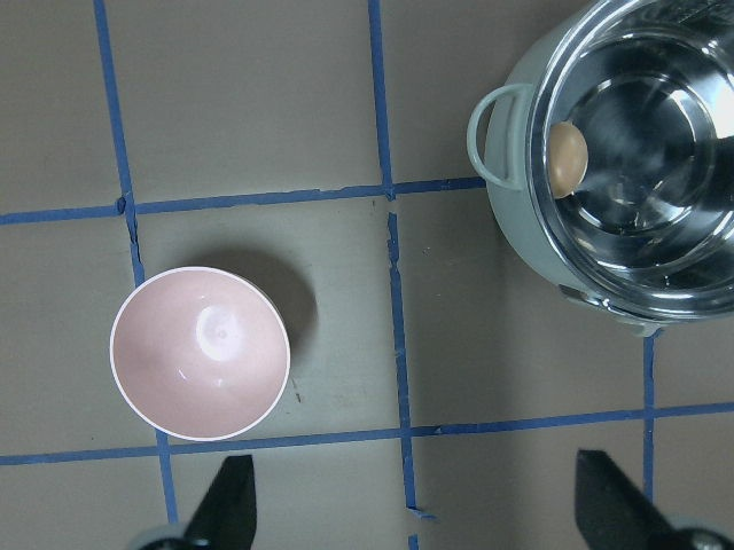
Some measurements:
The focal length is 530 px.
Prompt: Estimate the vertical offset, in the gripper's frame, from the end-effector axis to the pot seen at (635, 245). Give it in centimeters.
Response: 5.0 cm up

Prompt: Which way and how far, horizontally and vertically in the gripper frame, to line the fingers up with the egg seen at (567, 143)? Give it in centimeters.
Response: 13.6 cm to the right / 13.1 cm up

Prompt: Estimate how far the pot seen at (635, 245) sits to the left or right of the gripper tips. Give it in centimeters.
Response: 21.2 cm to the right

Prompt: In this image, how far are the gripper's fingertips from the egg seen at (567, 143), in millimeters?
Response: 326 mm

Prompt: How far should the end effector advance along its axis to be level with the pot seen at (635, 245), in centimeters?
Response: 30.3 cm

